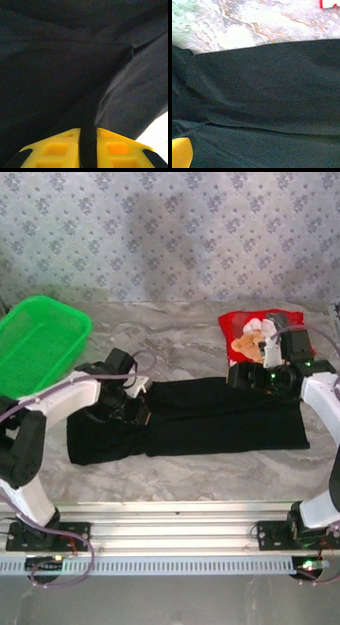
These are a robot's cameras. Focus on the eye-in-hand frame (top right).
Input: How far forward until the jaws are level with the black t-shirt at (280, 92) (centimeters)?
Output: Approximately 13.8 cm.
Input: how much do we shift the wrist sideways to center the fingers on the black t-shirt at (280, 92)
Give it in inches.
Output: Roughly 0.7 in to the right for the black t-shirt at (280, 92).
